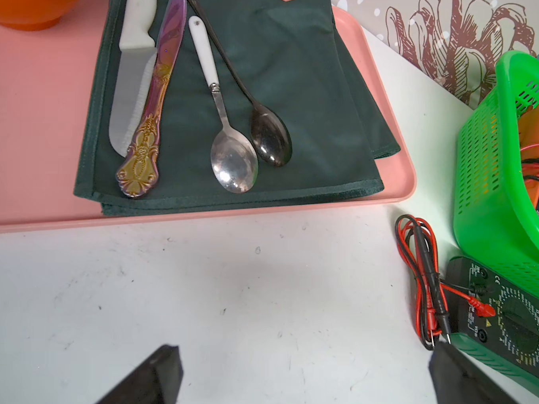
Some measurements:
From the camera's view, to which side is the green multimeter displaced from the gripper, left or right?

right

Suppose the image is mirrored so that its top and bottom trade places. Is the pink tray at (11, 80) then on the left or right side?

left

